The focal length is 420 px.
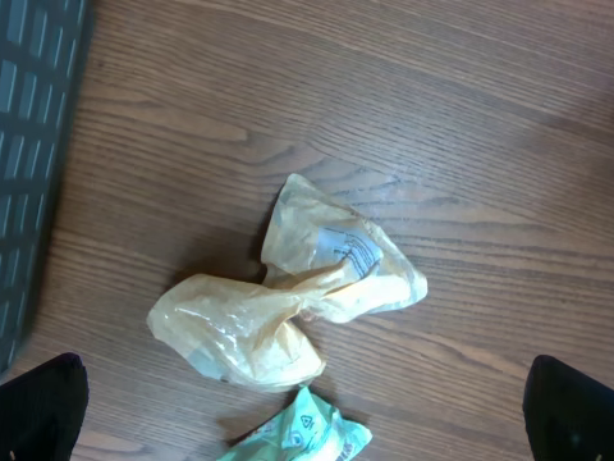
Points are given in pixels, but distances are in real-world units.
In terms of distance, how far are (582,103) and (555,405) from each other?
14.29 inches

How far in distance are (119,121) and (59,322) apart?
17.5cm

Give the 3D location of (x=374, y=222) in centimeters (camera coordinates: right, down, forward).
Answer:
(5.7, -0.7, 35.4)

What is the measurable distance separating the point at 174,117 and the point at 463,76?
0.242 meters

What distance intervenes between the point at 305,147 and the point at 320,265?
104mm

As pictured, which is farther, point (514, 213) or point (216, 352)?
point (514, 213)

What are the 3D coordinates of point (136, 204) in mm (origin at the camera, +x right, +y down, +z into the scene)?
(-140, -22, 339)

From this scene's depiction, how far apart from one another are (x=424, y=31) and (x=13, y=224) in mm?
341

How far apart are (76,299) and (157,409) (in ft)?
0.385

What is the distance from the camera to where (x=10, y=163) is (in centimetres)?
24.7

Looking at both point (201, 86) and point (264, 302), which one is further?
point (201, 86)

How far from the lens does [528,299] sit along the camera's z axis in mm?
371

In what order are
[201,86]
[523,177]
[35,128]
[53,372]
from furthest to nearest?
[523,177] > [201,86] > [35,128] > [53,372]

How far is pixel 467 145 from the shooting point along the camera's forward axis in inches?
13.97

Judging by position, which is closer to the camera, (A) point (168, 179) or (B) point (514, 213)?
(A) point (168, 179)

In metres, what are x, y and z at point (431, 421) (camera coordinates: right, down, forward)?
(0.113, 0.173, 0.375)

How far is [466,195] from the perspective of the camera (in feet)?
1.176

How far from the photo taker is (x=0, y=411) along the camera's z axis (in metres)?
0.065

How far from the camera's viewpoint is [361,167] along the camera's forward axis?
0.350m

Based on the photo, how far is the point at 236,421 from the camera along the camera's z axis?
362mm

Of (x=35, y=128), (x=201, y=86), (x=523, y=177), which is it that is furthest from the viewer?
(x=523, y=177)

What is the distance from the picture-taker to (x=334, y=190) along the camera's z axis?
0.350 metres

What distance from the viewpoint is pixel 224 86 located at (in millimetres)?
337
